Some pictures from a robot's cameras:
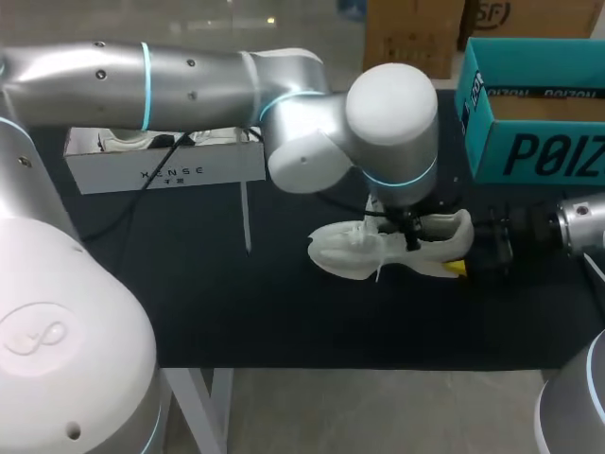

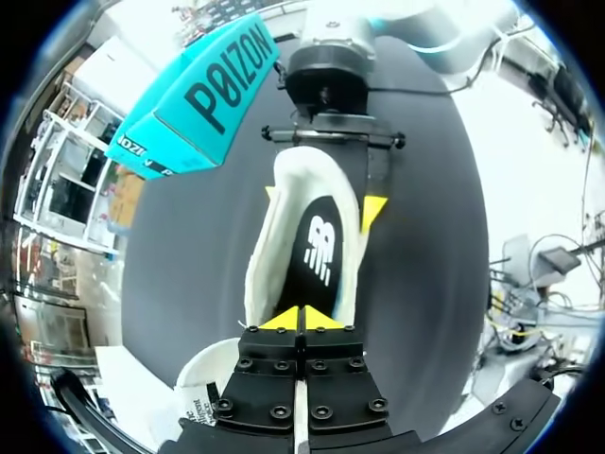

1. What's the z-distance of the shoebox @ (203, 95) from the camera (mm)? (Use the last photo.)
~225 mm.
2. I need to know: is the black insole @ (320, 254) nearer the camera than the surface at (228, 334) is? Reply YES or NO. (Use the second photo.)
YES.
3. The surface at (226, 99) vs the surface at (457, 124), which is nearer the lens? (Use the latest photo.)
The surface at (457, 124).
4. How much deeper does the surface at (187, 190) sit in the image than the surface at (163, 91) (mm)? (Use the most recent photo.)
~154 mm.
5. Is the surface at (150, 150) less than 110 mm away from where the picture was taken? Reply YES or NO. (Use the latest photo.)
NO.
